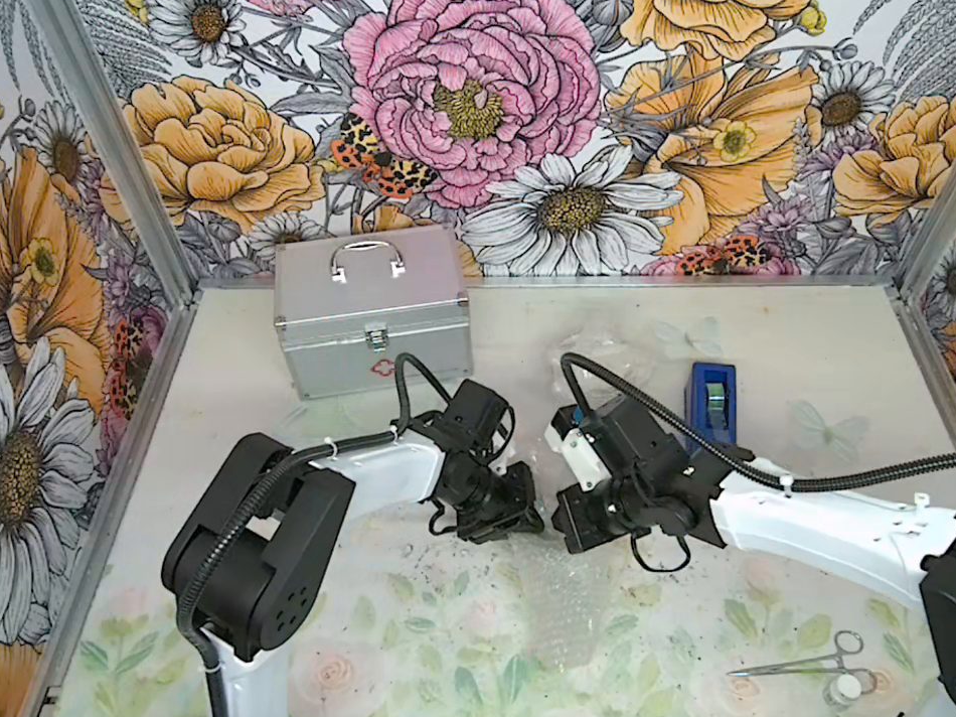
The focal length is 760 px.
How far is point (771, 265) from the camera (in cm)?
126.9
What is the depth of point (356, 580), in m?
0.92
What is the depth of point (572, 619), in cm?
80.0
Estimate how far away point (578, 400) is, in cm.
78.7
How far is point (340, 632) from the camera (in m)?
0.88
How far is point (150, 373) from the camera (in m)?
1.18
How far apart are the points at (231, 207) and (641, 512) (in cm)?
79.7
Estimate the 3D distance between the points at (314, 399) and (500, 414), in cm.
37.1
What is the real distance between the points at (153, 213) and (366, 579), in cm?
63.4
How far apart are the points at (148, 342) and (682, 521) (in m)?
0.90
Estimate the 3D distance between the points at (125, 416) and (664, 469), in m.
0.82
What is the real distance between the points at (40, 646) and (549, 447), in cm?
65.3
